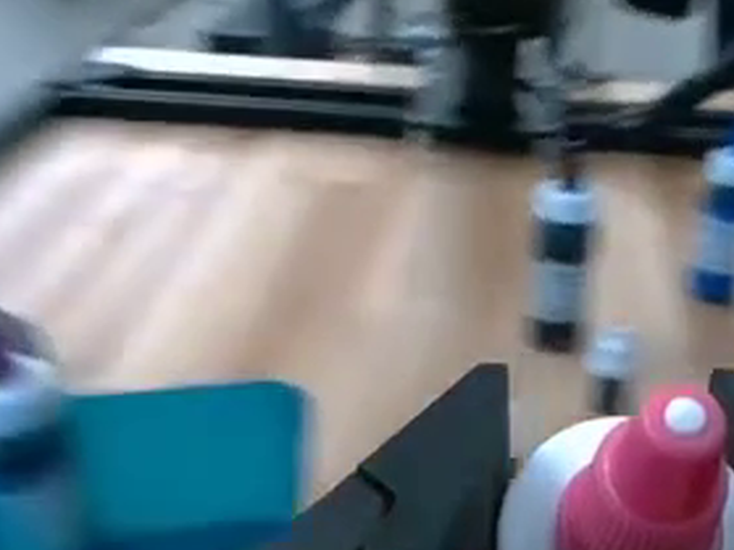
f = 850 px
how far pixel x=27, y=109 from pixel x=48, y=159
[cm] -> Around 7.5 centimeters.
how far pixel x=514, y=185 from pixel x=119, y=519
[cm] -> Around 41.0 centimeters.
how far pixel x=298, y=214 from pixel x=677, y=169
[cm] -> Around 31.1 centimeters.
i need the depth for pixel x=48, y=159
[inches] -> Around 28.6 inches.
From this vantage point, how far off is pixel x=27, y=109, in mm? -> Around 775 millimeters.
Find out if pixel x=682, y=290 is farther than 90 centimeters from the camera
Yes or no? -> No.
